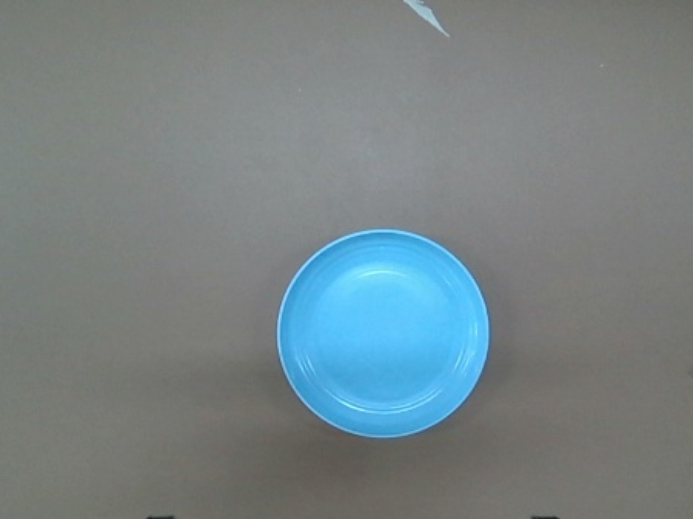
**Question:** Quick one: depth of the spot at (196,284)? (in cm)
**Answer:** 58.4 centimeters.

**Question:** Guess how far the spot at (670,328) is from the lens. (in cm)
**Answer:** 56.8 centimeters.

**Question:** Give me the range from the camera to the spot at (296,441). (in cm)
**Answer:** 58.6 centimeters.

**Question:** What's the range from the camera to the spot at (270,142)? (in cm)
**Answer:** 57.6 centimeters.

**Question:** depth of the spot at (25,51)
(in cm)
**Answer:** 58.0 centimeters.

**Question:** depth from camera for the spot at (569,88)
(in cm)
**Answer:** 56.4 centimeters.

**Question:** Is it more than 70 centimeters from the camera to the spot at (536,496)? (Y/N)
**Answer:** N.

